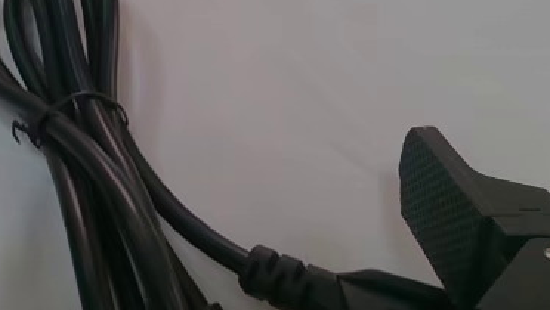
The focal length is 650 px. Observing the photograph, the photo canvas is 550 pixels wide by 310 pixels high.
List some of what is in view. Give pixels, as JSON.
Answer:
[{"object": "coiled black power cable", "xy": [93, 182]}, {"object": "thin wire tie", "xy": [90, 95]}]

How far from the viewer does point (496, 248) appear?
124mm

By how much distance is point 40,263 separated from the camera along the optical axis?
17.7 centimetres

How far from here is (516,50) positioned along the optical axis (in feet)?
0.657

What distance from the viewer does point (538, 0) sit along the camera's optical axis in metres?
0.206

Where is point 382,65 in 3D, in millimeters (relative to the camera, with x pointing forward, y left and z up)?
(201, -31, 27)

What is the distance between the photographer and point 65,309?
172 millimetres

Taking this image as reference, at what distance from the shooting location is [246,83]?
0.200 metres

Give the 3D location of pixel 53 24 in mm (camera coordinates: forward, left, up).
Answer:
(183, 66, 39)

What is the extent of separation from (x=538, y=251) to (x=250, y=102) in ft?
0.336

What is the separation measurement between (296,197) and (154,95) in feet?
0.179

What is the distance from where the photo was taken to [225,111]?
0.197 m

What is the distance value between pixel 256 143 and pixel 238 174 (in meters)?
0.011

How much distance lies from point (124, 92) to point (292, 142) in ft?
0.180

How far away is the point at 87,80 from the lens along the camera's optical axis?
18.0cm
